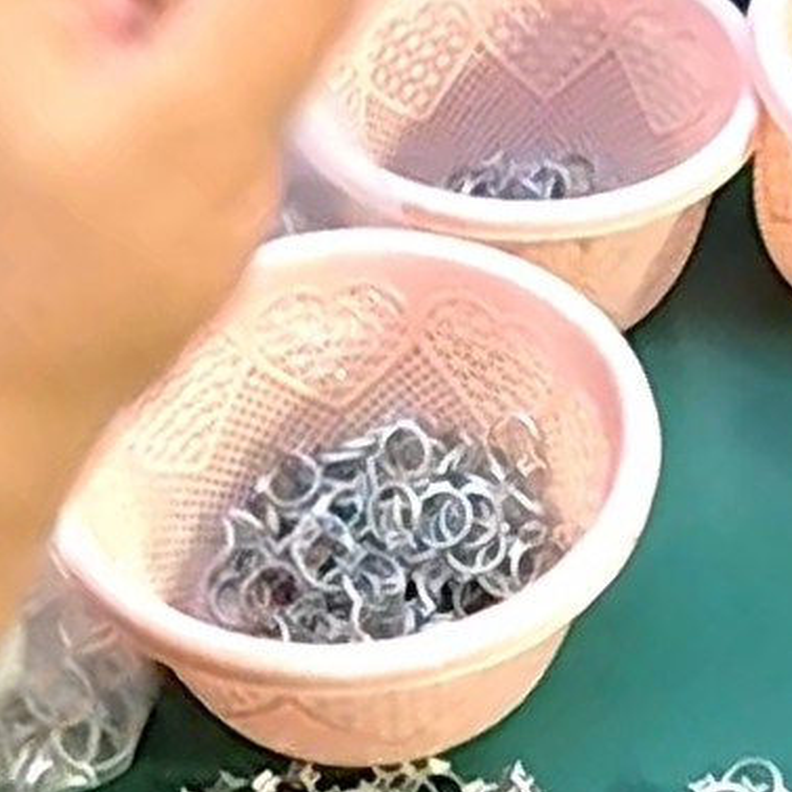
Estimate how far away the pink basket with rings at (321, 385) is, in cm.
38.0
